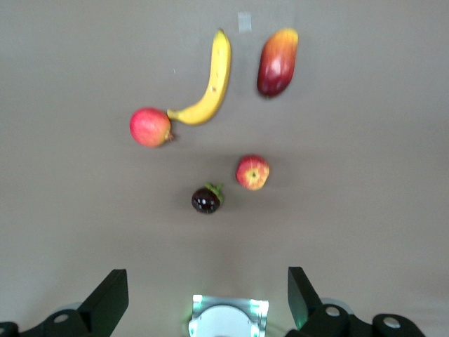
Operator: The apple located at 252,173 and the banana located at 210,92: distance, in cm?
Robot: about 17.3 cm
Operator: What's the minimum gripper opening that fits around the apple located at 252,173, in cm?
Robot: about 6.4 cm
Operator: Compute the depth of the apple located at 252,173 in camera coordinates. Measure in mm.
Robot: about 530 mm
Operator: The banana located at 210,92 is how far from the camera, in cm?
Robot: about 51.5 cm
